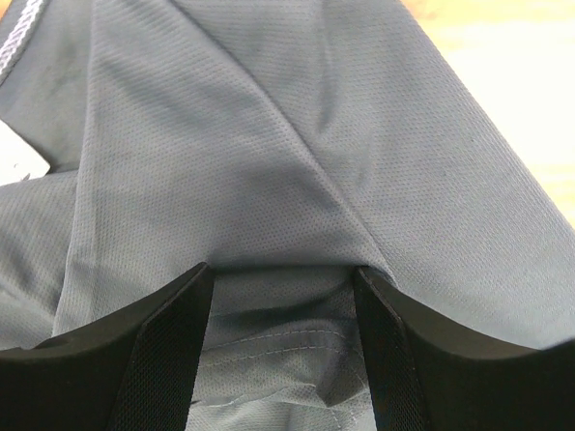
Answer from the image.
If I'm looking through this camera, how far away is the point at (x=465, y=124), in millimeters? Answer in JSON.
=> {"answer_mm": 130}
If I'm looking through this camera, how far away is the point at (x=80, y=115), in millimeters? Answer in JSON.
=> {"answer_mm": 136}
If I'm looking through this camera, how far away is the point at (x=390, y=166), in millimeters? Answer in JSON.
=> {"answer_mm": 133}
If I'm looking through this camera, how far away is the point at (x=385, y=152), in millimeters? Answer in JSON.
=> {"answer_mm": 132}
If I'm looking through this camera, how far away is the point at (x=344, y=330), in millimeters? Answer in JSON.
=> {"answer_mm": 146}
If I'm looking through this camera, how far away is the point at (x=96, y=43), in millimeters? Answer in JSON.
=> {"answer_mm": 127}
